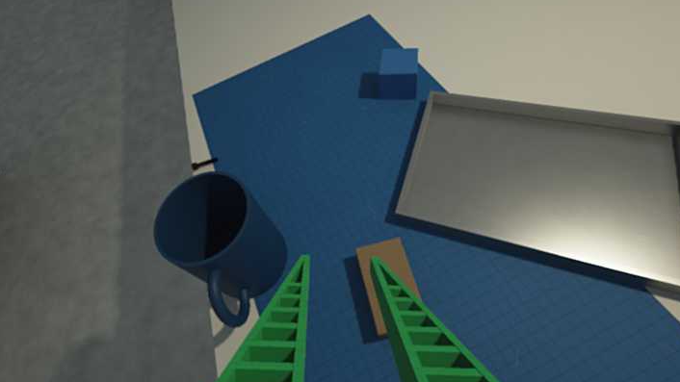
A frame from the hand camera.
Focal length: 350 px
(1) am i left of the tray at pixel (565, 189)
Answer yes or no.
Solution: Yes.
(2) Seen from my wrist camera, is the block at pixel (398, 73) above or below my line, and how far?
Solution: 10.0 centimetres up.
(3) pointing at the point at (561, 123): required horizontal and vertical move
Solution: 26.2 centimetres right; 4.1 centimetres up.
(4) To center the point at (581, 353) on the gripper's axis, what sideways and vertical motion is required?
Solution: 20.1 centimetres right; 13.5 centimetres down.
